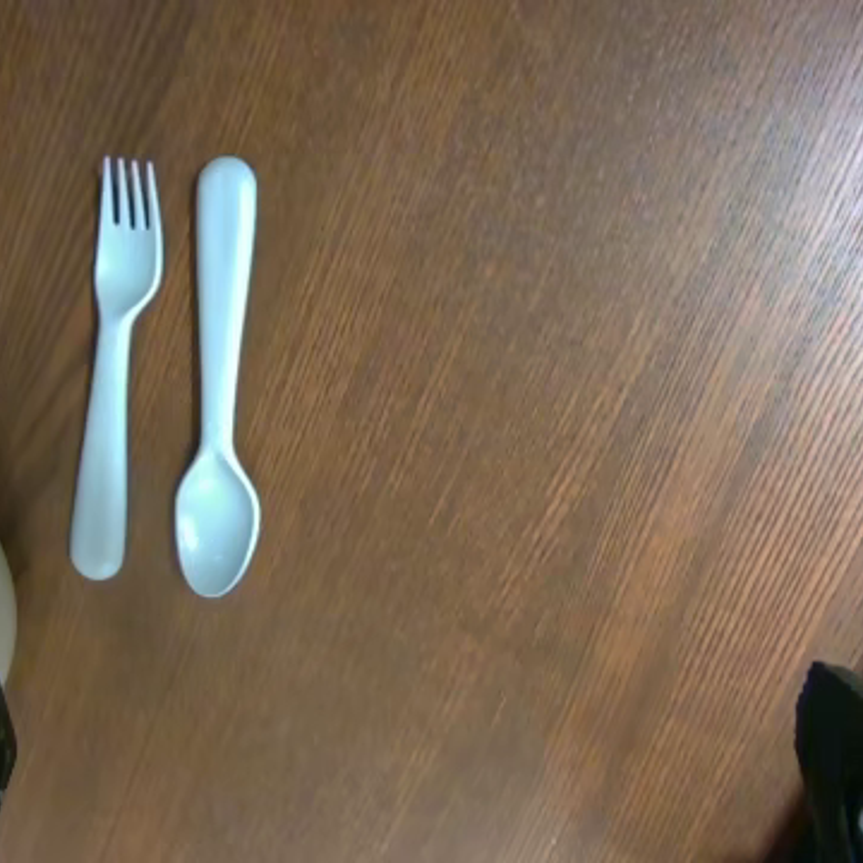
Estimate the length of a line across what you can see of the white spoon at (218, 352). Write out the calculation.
Real size ≈ 16.2 cm
Opposite edges: (218, 159), (218, 595)
Size in the image = 595 − 159 = 436 px
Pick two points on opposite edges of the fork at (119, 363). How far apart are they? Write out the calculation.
Real size ≈ 16.0 cm
Opposite edges: (100, 579), (137, 161)
Size in the image = √((137 − 100)² + (579 − 161)²) = 420 px
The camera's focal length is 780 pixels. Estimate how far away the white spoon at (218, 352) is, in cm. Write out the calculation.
Depth = focal length × real size / size in the image = 780 × 16.2 / 436 = 29.0 cm
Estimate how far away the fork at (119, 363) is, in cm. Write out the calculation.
Depth = focal length × real size / size in the image = 780 × 16.0 / 420 = 29.7 cm
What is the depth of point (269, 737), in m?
0.317
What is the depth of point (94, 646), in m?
0.321
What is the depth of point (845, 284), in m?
0.262
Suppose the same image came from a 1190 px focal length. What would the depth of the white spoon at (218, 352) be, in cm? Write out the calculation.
Depth = focal length × real size / size in the image = 1190 × 16.2 / 436 = 44.2 cm
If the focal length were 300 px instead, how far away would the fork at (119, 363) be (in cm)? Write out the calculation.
Depth = focal length × real size / size in the image = 300 × 16.0 / 420 = 11.4 cm
